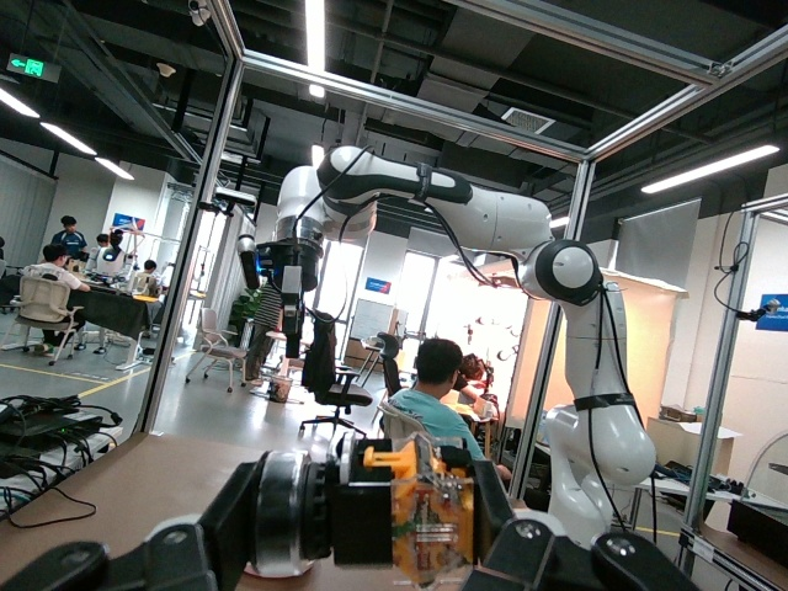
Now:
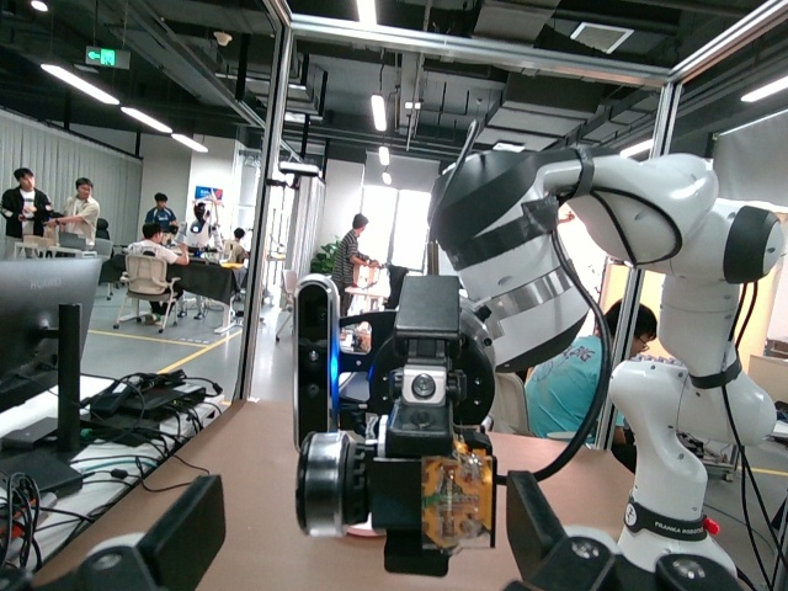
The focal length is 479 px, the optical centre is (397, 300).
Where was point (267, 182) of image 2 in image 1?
[200, 206]
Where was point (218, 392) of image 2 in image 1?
[117, 422]
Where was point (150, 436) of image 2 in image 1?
[27, 466]
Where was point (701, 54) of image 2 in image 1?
[611, 139]
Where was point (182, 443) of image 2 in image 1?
[66, 476]
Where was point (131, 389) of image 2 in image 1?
[11, 412]
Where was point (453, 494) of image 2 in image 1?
moved
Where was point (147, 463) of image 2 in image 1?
[18, 496]
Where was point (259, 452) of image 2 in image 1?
[157, 488]
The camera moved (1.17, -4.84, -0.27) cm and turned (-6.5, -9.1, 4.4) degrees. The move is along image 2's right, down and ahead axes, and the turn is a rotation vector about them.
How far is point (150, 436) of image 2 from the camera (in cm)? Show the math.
Same point in image 1: (27, 466)
Lens distortion: small
Corrected for the turn = (27, 466) rotated by (6.5, 9.1, -4.4) degrees = (155, 416)
Shift in y = 416 - 436 = -20 px
Pixels from centre = 416 - 300 = 116 px
Depth = (focal length * move down - pixels from centre * move ahead) / shift = (479 * (-4.84) - 116 * (-0.27)) / (-20) = (-2318.36 - (-31.32)) / (-20) = -2287.04 / (-20) = 114.4 cm
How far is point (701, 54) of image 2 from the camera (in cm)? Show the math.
Same point in image 1: (611, 139)
Lens distortion: small
Corrected for the turn = (611, 139) rotated by (6.5, 9.1, -4.4) degrees = (707, 36)
Shift in y = 36 - 54 = -18 px
Pixels from centre = 36 - 300 = -264 px
Depth = (focal length * move down - pixels from centre * move ahead) / shift = (479 * (-4.84) - (-264) * (-0.27)) / (-18) = (-2318.36 - 71.28) / (-18) = -2389.64 / (-18) = 132.8 cm
